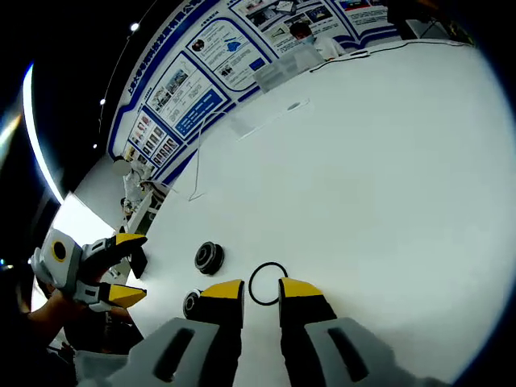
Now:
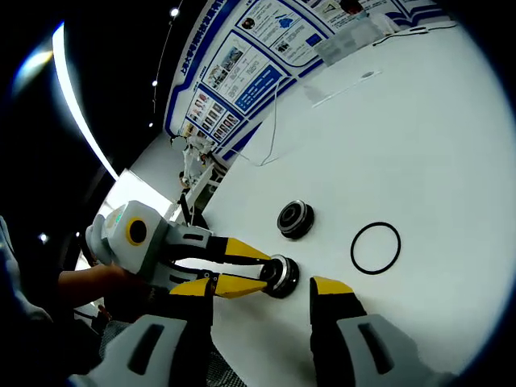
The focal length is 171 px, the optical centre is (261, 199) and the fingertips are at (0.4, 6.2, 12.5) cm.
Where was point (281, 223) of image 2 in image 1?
[197, 262]
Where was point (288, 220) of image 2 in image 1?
[201, 259]
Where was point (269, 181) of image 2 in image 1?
[193, 219]
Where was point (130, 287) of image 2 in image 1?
[82, 316]
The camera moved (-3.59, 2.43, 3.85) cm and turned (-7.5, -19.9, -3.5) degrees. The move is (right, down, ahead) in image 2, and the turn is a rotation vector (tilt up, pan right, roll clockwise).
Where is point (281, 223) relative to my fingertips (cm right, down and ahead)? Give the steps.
Match in image 1: (197, 262)
Lens distortion: too large to triangulate
Depth by eye ≈ 19.6 cm
Right of the camera = (x - centre x) × depth / focal length = (281 - 261) × 19.6 / 171 = 2.3 cm
Down from the camera = (y - centre y) × depth / focal length = (223 - 199) × 19.6 / 171 = 2.8 cm
From the fingertips = (right, down, depth) - fingertips = (2.3, 2.8, 19.6) - (0.4, 6.2, 12.5) = (1.9, -3.4, 7.1) cm
Between the fingers? no
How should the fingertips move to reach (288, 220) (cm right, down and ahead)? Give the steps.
Match in image 1: (201, 259)
Lens distortion: too large to triangulate
Depth by eye ≈ 18.5 cm
Right of the camera = (x - centre x) × depth / focal length = (288 - 261) × 18.5 / 171 = 2.9 cm
Down from the camera = (y - centre y) × depth / focal length = (220 - 199) × 18.5 / 171 = 2.3 cm
From the fingertips = (right, down, depth) - fingertips = (2.9, 2.3, 18.5) - (0.4, 6.2, 12.5) = (2.5, -3.9, 6.0) cm
Between the fingers? no
